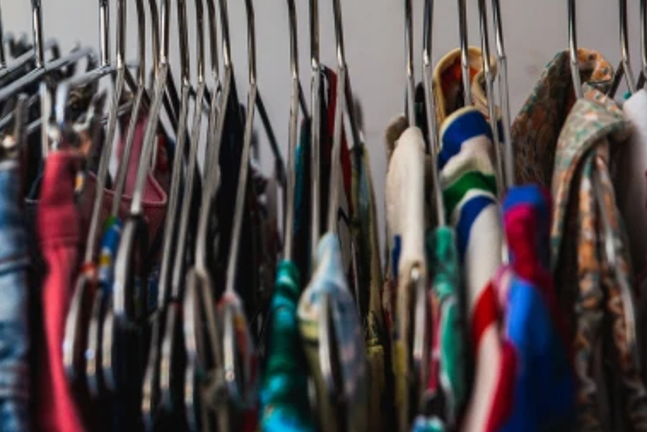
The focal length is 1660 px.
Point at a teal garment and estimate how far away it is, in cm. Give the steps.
Pixel: (448, 323)
Edges: (441, 227), (453, 426)
Span in the image = √((453 − 441)² + (426 − 227)²) = 199 px
True span ≈ 9.3 cm
Distance = focal length × true span ÷ span in the image = 1660 × 9.3 ÷ 199 = 77.6 cm
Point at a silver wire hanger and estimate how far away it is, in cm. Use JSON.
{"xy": [229, 301], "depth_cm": 80.0}
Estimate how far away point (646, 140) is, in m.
0.87
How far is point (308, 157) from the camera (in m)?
0.95
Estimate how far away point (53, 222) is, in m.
0.83
